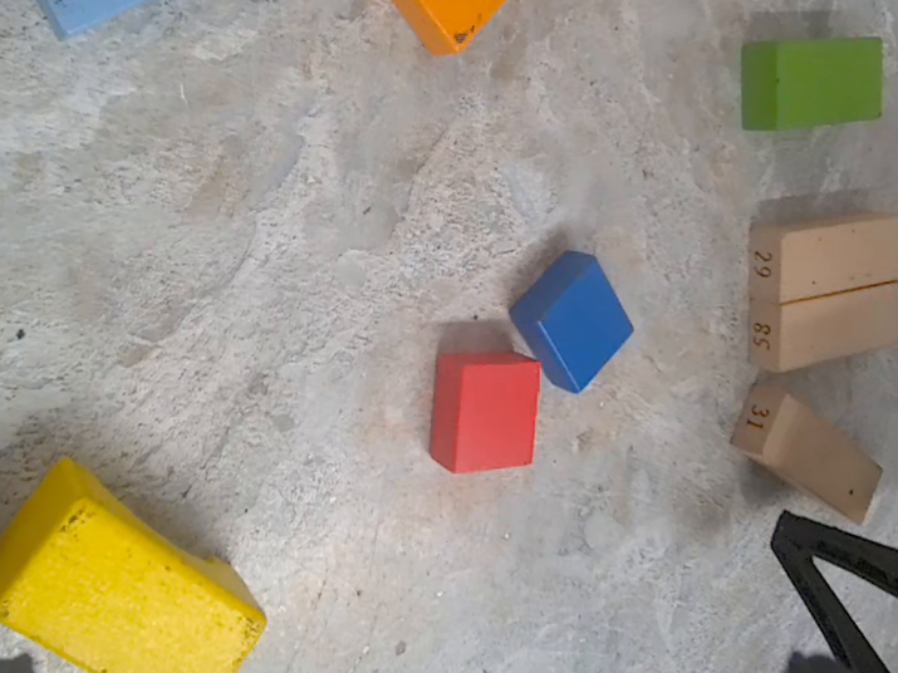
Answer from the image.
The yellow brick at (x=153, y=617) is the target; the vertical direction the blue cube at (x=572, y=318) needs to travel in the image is down.
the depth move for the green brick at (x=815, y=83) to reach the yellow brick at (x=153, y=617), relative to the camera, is closer
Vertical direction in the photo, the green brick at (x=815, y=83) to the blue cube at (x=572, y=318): down.
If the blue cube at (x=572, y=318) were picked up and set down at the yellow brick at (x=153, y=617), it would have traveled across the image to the left.
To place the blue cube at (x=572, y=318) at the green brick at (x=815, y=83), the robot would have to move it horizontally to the right in the image.
